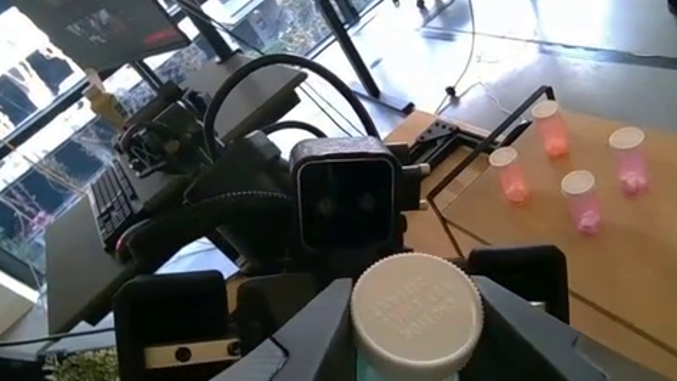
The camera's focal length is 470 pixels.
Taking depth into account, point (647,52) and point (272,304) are 2.4 m apart.
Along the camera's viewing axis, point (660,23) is 2.1 m out.
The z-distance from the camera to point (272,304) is 0.2 m.
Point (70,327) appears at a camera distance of 1.0 m.
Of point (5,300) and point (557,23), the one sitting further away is point (5,300).
